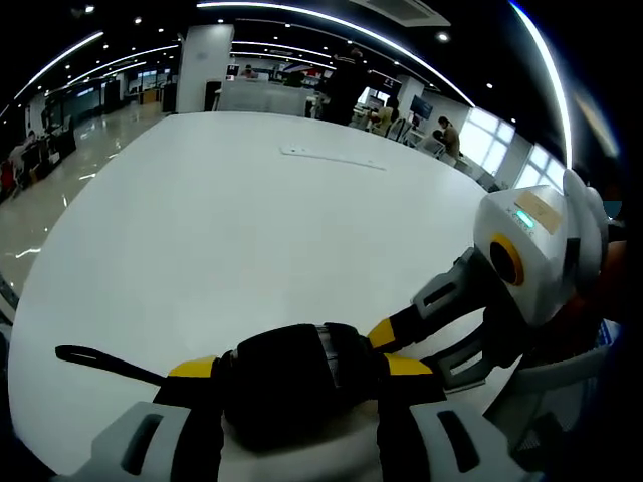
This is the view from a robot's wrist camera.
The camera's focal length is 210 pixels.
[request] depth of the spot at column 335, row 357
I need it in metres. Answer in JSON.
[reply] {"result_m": 0.084}
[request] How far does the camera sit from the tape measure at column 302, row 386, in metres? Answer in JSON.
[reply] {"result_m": 0.072}
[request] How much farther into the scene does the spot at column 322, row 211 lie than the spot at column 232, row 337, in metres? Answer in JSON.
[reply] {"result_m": 0.157}
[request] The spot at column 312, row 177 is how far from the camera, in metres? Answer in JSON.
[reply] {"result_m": 0.393}
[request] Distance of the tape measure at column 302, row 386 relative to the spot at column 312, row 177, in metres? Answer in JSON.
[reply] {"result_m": 0.379}
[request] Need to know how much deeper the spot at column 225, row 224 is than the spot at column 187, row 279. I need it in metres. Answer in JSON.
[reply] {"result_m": 0.065}
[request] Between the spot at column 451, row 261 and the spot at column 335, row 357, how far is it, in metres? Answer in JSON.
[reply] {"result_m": 0.332}
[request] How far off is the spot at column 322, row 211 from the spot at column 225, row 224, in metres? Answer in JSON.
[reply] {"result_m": 0.142}
